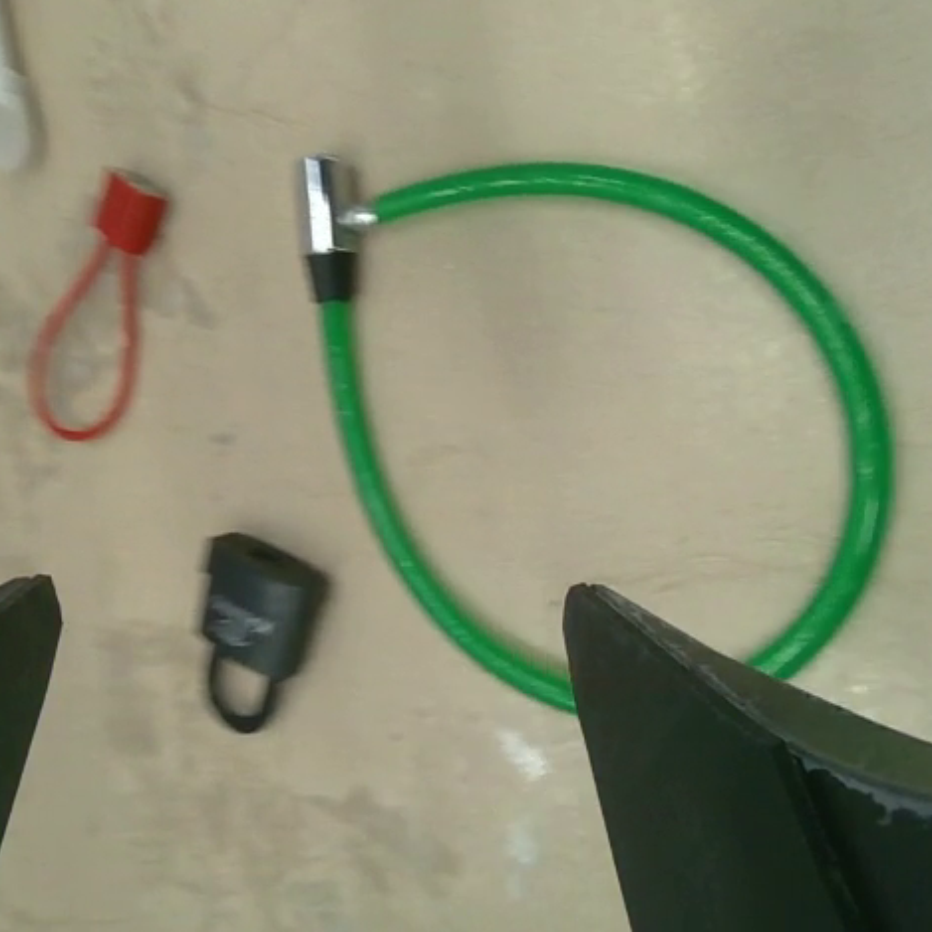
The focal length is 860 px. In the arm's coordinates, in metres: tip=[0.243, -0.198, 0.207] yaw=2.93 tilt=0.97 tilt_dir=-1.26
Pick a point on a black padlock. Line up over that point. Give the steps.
Black padlock: pixel (267, 589)
Going straight down, the gripper lands at: (640, 510)
Error right in the picture ≈ -0.146 m
Error up in the picture ≈ -0.041 m
Picture right, in the arm's axes = (cos(yaw), sin(yaw)) = (cos(2.93), sin(2.93)) = (-0.978, 0.210)
Picture up, in the arm's axes = (-sin(yaw), cos(yaw)) = (-0.210, -0.978)
Move = error right × picture right + error up × picture up = -0.146 × (-0.978, 0.210) + (-0.041) × (-0.210, -0.978) = (0.151, 0.009) m
Target = tip + move = (0.243, -0.198) + (0.151, 0.009) = (0.394, -0.189) m
Length of the move = √(0.151² + 0.009²) = 0.151 m
Already lined up (within 0.02 m)? 0.151 ≥ 0.02, so no
